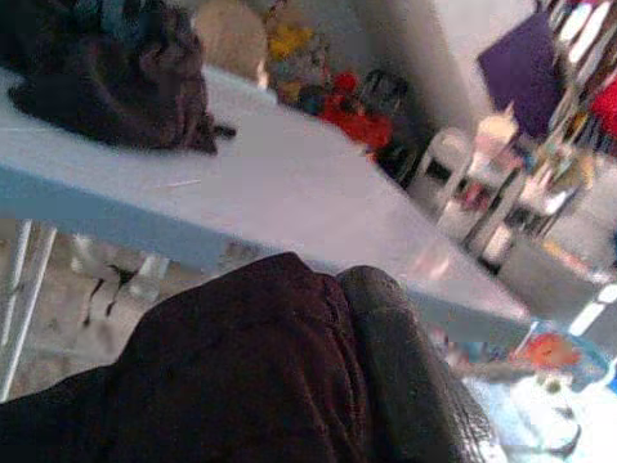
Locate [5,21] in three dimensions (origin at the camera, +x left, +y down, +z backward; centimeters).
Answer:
(31.0, -21.5, -53.2)

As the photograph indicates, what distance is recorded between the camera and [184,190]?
47.5cm

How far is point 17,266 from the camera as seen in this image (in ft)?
2.619

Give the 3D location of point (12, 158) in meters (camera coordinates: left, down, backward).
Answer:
(0.221, -0.054, -0.384)

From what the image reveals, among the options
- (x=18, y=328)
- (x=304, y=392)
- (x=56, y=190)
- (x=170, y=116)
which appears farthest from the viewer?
(x=18, y=328)

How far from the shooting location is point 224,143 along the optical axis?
0.672 m

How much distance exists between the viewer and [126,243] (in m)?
0.427

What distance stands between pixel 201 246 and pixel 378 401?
40.0cm

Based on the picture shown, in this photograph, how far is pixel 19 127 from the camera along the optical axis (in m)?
0.432

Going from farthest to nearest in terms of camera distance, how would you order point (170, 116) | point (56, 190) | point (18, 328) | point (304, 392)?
point (18, 328), point (170, 116), point (56, 190), point (304, 392)

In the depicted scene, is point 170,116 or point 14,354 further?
point 14,354

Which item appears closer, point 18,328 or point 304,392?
point 304,392

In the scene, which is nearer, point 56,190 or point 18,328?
point 56,190

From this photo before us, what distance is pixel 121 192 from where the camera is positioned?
1.359ft

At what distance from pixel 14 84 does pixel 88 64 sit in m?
0.110

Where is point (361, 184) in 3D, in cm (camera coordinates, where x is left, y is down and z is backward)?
(-8.0, -7.3, -82.4)

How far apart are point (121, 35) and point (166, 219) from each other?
0.240m

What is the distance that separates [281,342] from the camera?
0.216 ft

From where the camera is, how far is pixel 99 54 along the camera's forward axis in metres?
0.483

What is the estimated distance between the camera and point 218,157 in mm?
603

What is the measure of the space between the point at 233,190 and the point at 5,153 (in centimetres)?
21.3

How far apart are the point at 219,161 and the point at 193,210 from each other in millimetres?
160

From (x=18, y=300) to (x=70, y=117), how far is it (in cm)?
49.3
